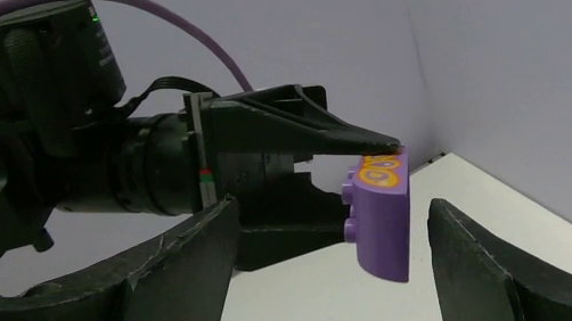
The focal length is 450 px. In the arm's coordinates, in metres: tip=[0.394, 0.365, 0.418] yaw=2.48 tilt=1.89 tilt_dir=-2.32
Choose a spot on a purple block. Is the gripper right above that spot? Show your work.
Purple block: pixel (375, 190)
Spot straight below the gripper: (344, 242)
Gap right in the picture ≈ 0.016 m
Gap up in the picture ≈ 0.001 m
Picture right, in the arm's axes = (cos(yaw), sin(yaw)) = (cos(2.48), sin(2.48)) = (-0.789, 0.614)
Picture up, in the arm's axes = (-sin(yaw), cos(yaw)) = (-0.614, -0.789)
Move = gap right × picture right + gap up × picture up = 0.016 × (-0.789, 0.614) + 0.001 × (-0.614, -0.789) = (-0.013, 0.009) m
Goal = tip + move = (0.394, 0.365) + (-0.013, 0.009) = (0.381, 0.374) m
Distance to move = √((-0.013)² + 0.009²) = 0.016 m
Lined up (within 0.02 m)? 0.016 < 0.02, so yes
